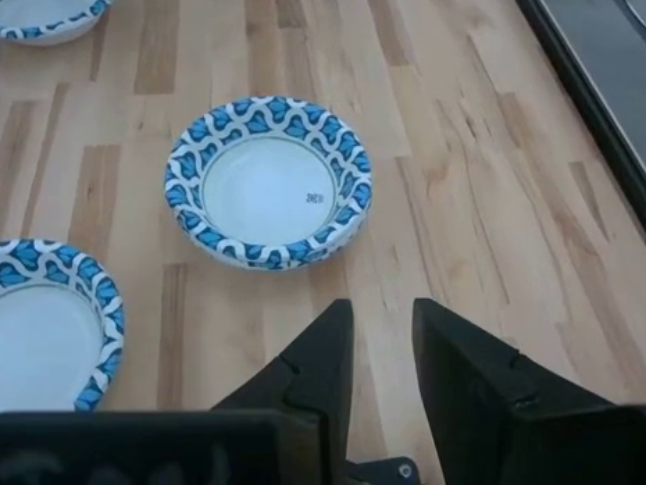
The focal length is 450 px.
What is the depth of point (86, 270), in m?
0.359
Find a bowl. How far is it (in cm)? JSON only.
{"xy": [268, 171], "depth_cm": 45.7}
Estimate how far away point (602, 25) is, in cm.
214.0
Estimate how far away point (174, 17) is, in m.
0.596
